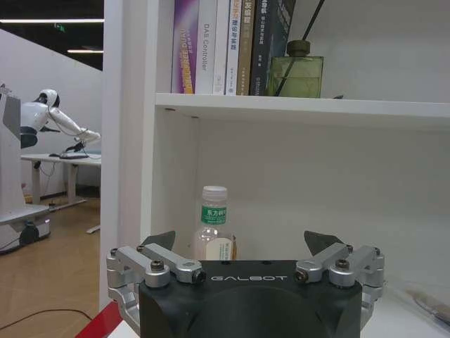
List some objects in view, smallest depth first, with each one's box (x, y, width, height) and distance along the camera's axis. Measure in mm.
- brown book: [236, 0, 19, 95], 430 mm
- clear plastic bottle: [194, 186, 40, 75], 432 mm
- white book: [226, 0, 16, 96], 443 mm
- dark blue book: [250, 0, 45, 96], 446 mm
- white book: [213, 0, 17, 95], 447 mm
- white book: [195, 0, 22, 94], 452 mm
- purple book: [172, 0, 27, 94], 455 mm
- green glass diffuser bottle: [267, 40, 56, 58], 483 mm
- white desk: [21, 154, 80, 79], 3598 mm

